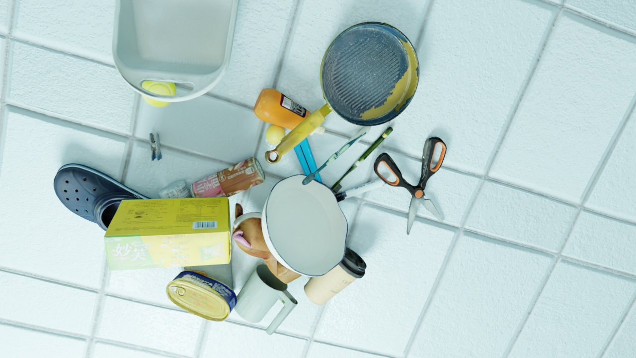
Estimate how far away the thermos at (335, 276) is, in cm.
101.4
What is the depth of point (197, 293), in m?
0.957
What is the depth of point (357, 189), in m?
0.980
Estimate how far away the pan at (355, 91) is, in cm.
88.0
